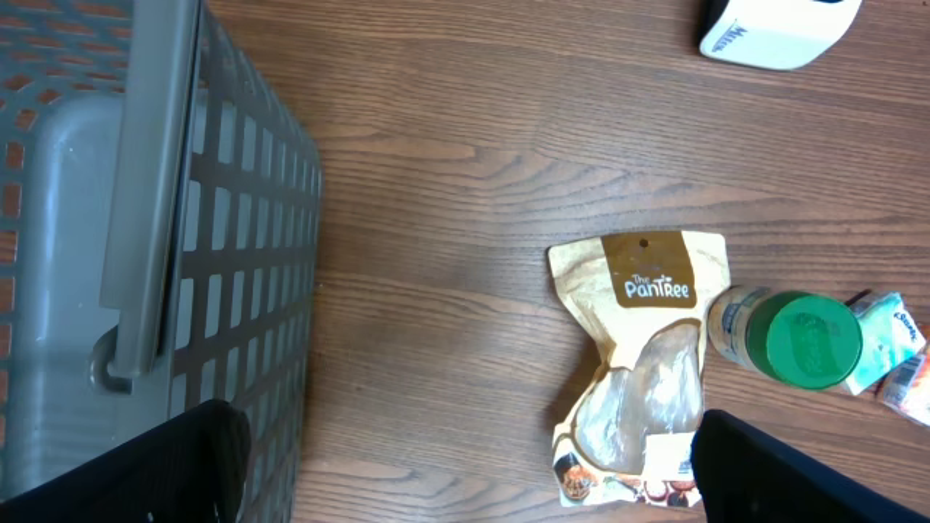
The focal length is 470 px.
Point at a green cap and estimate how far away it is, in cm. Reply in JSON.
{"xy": [802, 333], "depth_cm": 32.0}
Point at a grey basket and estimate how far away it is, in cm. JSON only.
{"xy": [163, 179], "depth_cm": 13.2}
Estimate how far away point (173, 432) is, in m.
0.077
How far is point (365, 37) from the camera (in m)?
0.403
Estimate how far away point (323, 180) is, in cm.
40.6
